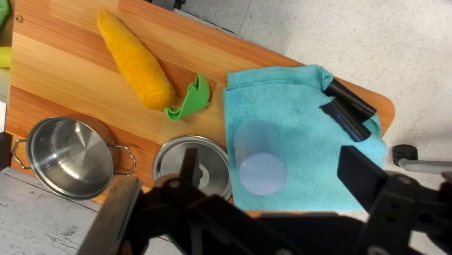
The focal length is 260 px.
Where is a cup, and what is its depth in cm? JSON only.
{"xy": [263, 173], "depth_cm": 20.4}
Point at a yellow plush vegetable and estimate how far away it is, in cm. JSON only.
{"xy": [136, 63], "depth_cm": 23.3}
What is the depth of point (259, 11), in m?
0.761
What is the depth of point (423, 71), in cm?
78.1
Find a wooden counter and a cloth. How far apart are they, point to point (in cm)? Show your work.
Wooden counter: at (52, 81), depth ≈ 28.9 cm
Cloth: at (311, 176), depth ≈ 26.3 cm
Offset in the image plane ≈ 29.7 cm
Depth offset = 28.9 − 26.3 = 2.6 cm
Straight-line distance = √(offset in the image plane² + depth offset²) = √(29.7² + 2.6²) = 29.8 cm
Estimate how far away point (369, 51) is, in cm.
77.6
